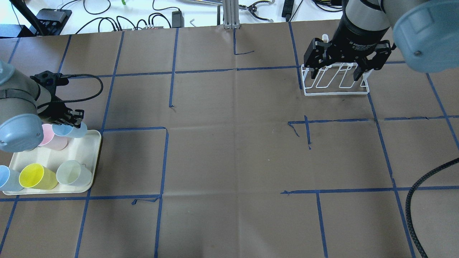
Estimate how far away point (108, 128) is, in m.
0.907
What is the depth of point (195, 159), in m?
0.840
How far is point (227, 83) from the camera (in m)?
0.957
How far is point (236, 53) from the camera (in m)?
1.014
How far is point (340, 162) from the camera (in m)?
0.808
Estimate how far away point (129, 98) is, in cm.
95.4
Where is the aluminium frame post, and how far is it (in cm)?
(231, 20), 102.9 cm
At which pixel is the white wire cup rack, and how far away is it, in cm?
(335, 79), 93.7 cm
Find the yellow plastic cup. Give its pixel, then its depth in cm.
(33, 175), 80.2 cm
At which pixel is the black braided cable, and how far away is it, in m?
(408, 202), 0.325 m
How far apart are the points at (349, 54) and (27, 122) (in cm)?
61.5
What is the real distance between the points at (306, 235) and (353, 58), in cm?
51.0
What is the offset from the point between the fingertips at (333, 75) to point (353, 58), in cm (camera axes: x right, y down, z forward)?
0.2, -1.4, -8.6
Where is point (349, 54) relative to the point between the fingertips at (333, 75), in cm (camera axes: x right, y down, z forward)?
-2.2, -1.2, -12.0
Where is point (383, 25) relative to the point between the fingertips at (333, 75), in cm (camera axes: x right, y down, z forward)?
-0.1, -3.6, -18.5
